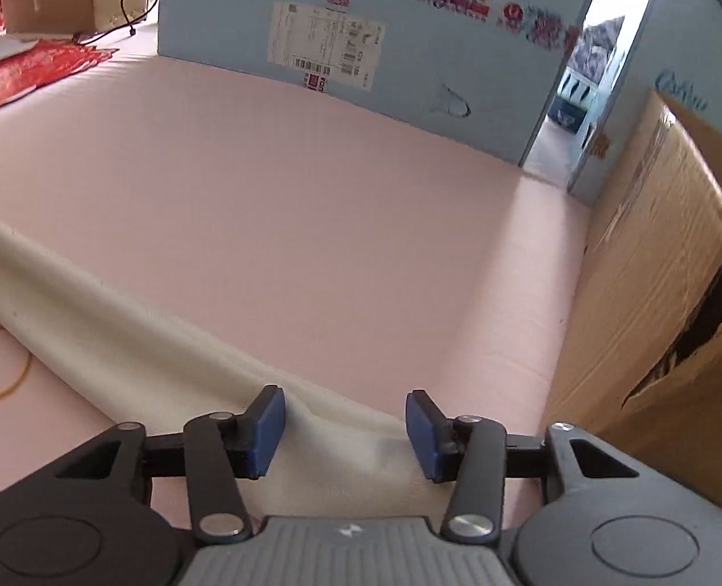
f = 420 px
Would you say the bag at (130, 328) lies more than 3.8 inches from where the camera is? Yes
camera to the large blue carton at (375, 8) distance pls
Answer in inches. 13.4 inches
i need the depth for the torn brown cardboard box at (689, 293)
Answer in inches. 3.7 inches
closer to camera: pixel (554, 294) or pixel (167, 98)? Pixel (554, 294)
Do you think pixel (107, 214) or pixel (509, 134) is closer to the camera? Pixel (107, 214)
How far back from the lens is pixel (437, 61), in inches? 14.0 inches
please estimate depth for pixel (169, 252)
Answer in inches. 8.7 inches
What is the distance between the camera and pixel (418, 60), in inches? 14.2 inches
